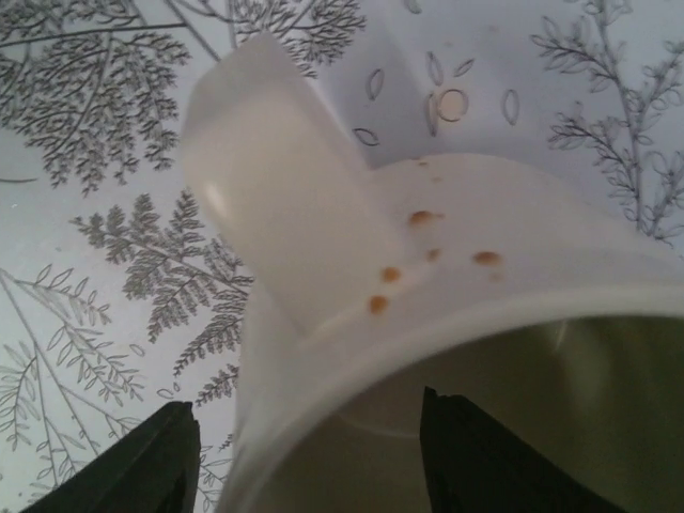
**Of the spot at (10, 421) and the spot at (137, 42), which is a longer way from the camera?**
The spot at (10, 421).

**How much more depth does the spot at (189, 341) have than the spot at (48, 39)?**
~0.029 meters.

**Which would the camera see as farther away: the spot at (402, 125) or the spot at (482, 402)?**
The spot at (482, 402).

**Is the camera more than 0.05 meters away from the spot at (620, 39)? Yes or no?**
Yes.

**What is the direct line distance between the spot at (620, 39) and the spot at (482, 402)?**
~0.100 meters.

